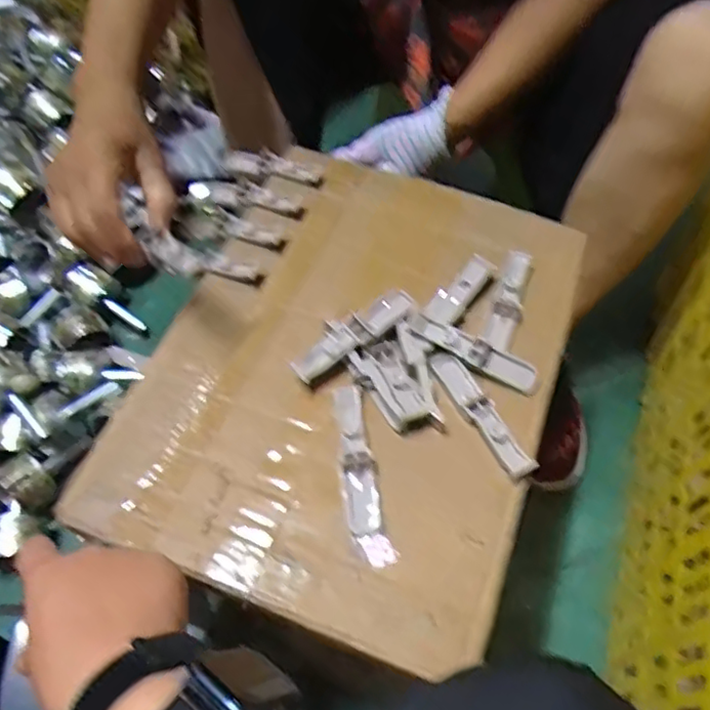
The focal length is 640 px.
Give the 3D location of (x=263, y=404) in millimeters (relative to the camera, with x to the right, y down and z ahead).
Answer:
(-64, 34, 444)

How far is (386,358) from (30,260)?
1.826 ft

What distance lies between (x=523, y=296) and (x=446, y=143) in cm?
20.9

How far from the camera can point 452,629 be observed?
0.37 metres

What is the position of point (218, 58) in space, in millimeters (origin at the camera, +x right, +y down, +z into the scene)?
(-134, -292, 627)

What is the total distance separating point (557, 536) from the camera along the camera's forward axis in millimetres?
708

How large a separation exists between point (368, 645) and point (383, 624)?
1.4 centimetres

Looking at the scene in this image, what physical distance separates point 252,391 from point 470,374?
0.15 meters

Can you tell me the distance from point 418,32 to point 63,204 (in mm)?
433

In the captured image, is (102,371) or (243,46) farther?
(102,371)

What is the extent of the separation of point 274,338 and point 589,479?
1.617 ft

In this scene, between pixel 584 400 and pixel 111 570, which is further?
pixel 584 400

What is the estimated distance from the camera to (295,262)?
503 mm

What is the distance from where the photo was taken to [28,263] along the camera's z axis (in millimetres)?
787

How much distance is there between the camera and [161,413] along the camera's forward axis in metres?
0.44

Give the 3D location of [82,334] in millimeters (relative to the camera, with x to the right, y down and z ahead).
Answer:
(-337, -25, 786)

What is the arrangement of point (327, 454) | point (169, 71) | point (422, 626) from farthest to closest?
point (169, 71), point (327, 454), point (422, 626)

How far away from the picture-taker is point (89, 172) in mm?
414

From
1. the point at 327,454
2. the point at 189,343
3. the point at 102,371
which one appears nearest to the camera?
the point at 327,454

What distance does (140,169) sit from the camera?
1.436ft

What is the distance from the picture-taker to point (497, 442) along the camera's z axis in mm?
426

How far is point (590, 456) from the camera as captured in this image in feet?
2.57

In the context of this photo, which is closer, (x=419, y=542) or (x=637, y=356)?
(x=419, y=542)
